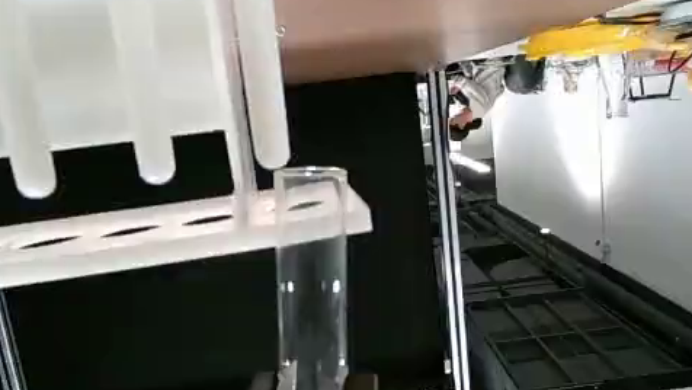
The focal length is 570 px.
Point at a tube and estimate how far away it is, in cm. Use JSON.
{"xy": [310, 232], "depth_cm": 13.5}
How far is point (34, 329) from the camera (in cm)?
141.0
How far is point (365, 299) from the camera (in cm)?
146.2
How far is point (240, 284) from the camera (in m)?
1.431
